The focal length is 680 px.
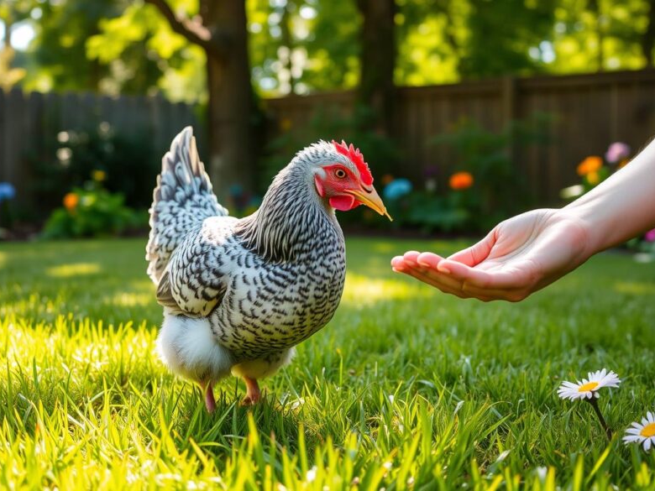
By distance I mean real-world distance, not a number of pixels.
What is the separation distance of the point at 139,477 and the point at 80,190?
30.4 feet

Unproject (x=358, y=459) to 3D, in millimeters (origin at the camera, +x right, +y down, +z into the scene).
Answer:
(69, 481, 1532)

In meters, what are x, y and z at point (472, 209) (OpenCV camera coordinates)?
(2.01, -0.50, 9.43)

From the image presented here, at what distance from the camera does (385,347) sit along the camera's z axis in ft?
9.71

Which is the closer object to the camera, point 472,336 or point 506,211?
point 472,336

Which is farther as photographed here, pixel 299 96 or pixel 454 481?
pixel 299 96

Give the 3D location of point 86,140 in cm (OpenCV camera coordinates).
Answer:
(-392, -170, 1113)

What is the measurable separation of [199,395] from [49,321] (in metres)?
1.38

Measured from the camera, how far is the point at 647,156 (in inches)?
74.3

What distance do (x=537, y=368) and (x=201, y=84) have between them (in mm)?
28160

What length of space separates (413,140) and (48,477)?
979cm

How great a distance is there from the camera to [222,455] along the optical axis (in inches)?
68.5

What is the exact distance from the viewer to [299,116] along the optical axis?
12.0 meters

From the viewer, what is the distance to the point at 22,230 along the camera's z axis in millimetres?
10046

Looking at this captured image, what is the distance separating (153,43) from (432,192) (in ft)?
21.7

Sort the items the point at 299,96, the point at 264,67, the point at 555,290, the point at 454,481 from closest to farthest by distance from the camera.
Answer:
the point at 454,481
the point at 555,290
the point at 299,96
the point at 264,67

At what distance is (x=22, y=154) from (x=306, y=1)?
6.96m

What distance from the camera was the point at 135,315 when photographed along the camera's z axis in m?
3.43

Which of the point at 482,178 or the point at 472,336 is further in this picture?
the point at 482,178

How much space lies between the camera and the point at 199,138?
12.1 meters

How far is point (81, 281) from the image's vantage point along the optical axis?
16.0 ft

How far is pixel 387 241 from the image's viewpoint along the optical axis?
8928 mm

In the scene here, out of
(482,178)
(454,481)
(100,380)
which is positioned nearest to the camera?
(454,481)
